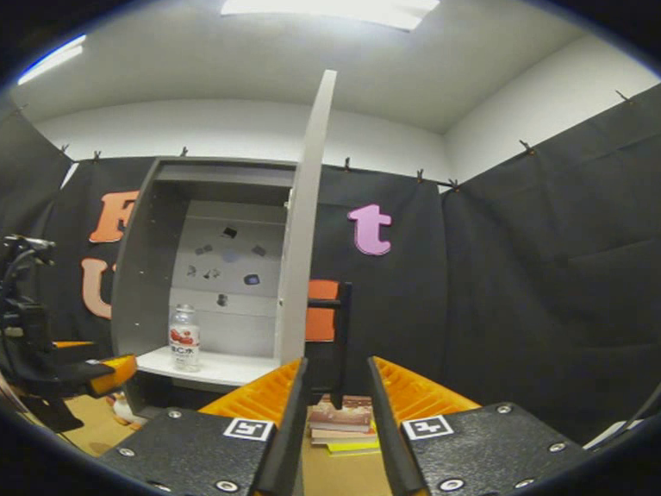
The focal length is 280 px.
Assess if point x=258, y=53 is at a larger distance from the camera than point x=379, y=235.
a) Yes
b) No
a)
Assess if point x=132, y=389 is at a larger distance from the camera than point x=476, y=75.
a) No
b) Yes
a)
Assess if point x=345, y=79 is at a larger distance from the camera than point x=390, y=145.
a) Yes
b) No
b)
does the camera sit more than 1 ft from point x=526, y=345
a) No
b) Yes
b)
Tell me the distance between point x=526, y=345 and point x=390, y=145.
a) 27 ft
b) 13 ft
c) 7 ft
c)
